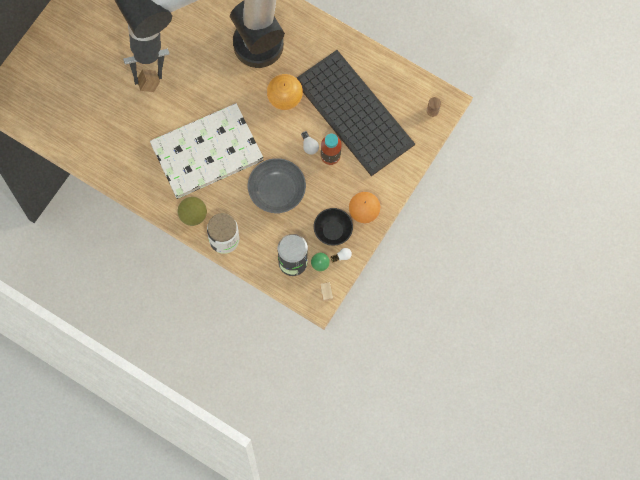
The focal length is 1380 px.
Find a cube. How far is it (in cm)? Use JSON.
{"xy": [148, 80], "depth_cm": 314.3}
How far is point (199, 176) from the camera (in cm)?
319.7
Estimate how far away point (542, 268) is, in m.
4.069
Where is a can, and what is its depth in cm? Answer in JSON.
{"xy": [292, 254], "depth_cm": 303.8}
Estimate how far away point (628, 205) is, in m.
4.130
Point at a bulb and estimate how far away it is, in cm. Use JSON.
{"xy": [309, 143], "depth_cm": 320.6}
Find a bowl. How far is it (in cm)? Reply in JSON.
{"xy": [276, 185], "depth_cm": 320.9}
